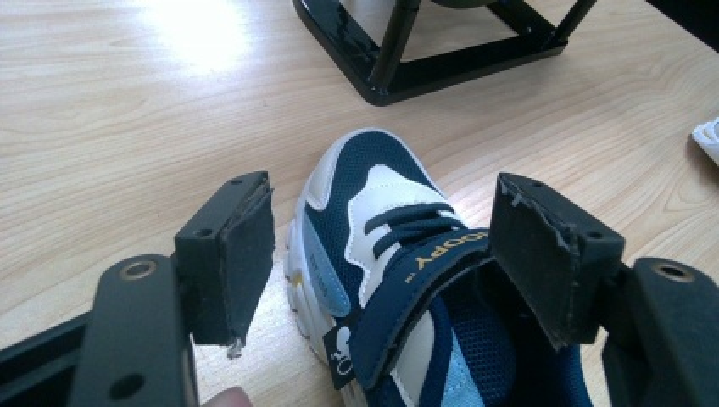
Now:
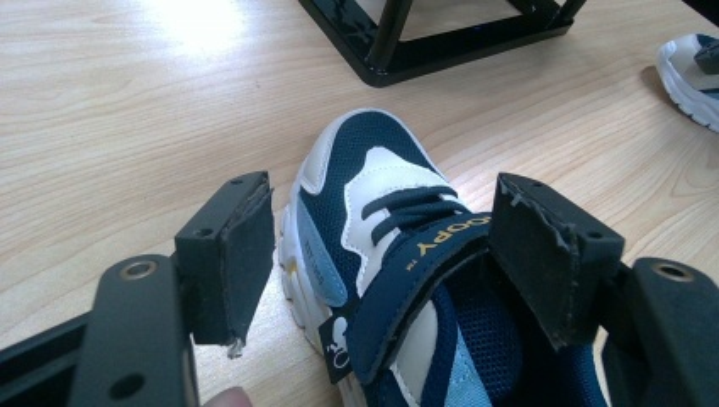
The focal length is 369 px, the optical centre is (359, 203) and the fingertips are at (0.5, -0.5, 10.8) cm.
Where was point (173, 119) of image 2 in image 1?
[185, 137]
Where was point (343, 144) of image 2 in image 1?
[346, 163]
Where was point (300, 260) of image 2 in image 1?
[306, 272]
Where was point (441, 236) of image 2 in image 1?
[438, 251]
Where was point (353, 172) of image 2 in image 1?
[356, 189]
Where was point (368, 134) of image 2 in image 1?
[370, 153]
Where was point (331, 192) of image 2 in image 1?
[335, 208]
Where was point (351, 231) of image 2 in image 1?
[354, 245]
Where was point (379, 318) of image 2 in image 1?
[380, 327]
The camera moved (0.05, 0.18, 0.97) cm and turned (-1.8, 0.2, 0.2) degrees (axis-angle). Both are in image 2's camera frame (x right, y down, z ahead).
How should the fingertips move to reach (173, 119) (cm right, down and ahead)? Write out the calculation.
Same point in image 1: (185, 137)
Lens distortion: small
Corrected for the turn = (185, 137) rotated by (1.8, -0.2, -0.2) degrees = (182, 125)
Parallax in x = 182 − 173 = 9 px, too small to triangulate
Estimated depth ≈ 22.0 cm
Right of the camera = (x − centre x) × depth ÷ focal length = (173 − 359) × 22.0 ÷ 369 = -11.1 cm
Down from the camera = (y − centre y) × depth ÷ focal length = (119 − 203) × 22.0 ÷ 369 = -5.0 cm
Offset = (right, down, depth) − fingertips = (-11.1, -5.0, 22.0) − (0.5, -0.5, 10.8) = (-11.6, -4.5, 11.2) cm
Between the fingers? no
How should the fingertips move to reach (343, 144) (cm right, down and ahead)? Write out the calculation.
Same point in image 1: (346, 163)
Lens distortion: small
Corrected for the turn = (346, 163) rotated by (1.8, -0.2, -0.2) degrees = (344, 151)
Parallax in y = 151 − 144 = 7 px, too small to triangulate
Estimated depth ≈ 18.0 cm
Right of the camera = (x − centre x) × depth ÷ focal length = (343 − 359) × 18.0 ÷ 369 = -0.8 cm
Down from the camera = (y − centre y) × depth ÷ focal length = (144 − 203) × 18.0 ÷ 369 = -2.9 cm
Offset = (right, down, depth) − fingertips = (-0.8, -2.9, 18.0) − (0.5, -0.5, 10.8) = (-1.3, -2.4, 7.2) cm
Between the fingers? no
